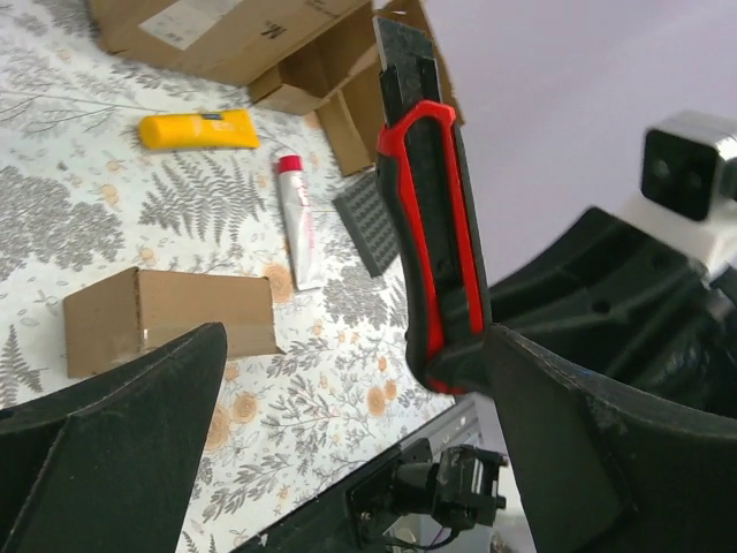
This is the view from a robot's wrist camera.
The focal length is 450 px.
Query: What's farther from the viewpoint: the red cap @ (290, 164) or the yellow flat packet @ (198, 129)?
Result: The red cap, I'd say.
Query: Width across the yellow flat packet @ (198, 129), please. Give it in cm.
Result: Close to 3.3 centimetres.
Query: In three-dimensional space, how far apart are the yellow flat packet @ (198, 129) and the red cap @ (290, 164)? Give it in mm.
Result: I'd say 126 millimetres.
